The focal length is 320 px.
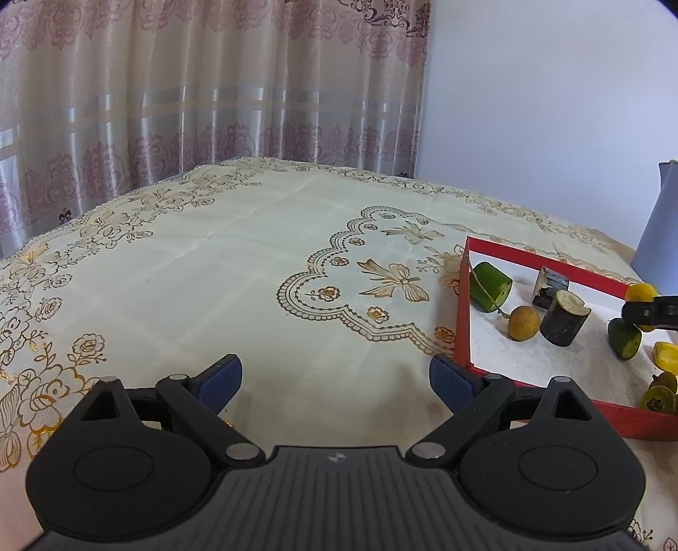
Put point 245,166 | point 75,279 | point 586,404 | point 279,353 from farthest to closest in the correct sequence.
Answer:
1. point 245,166
2. point 75,279
3. point 279,353
4. point 586,404

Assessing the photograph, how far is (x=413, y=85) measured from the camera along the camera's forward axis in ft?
3.69

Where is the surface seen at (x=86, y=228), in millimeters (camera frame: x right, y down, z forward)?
(-344, -74, 331)

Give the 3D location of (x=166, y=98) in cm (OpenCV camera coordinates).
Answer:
(-41.2, -44.5, 59.1)

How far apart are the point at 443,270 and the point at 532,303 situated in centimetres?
9.6

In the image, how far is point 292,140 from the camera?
95.1 cm

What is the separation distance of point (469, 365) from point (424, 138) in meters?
1.31

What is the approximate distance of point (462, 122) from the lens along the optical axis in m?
1.09

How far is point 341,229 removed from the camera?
369 mm

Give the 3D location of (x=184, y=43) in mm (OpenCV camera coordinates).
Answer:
(-366, -573, 533)

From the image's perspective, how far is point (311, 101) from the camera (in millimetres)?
872

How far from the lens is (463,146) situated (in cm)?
113.2

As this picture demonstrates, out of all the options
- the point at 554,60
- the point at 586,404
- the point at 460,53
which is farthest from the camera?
the point at 460,53

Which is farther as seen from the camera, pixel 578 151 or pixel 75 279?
pixel 578 151

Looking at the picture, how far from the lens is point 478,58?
0.92 m

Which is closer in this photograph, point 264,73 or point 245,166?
point 245,166

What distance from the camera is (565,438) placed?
53 millimetres

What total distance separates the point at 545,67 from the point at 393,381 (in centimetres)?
124.7

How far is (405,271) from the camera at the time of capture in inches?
11.64

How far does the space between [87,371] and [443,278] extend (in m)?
0.30

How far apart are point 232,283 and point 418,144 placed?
4.088 feet

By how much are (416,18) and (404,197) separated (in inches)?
43.41

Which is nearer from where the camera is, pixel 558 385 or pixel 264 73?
pixel 558 385
